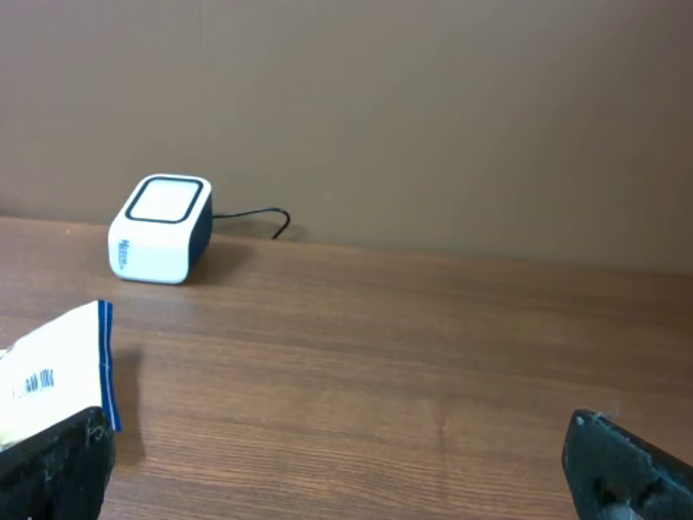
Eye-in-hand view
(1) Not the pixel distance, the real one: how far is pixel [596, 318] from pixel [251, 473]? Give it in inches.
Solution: Around 15.5 inches.
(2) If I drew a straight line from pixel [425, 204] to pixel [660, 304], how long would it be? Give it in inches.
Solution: Around 11.6 inches.
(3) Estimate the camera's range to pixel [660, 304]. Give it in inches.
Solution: Around 21.3 inches.
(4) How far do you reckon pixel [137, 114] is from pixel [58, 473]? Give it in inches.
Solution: Around 23.5 inches.
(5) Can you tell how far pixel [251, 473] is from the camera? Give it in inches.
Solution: Around 11.8 inches.
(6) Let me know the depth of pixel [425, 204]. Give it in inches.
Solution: Around 24.0 inches.
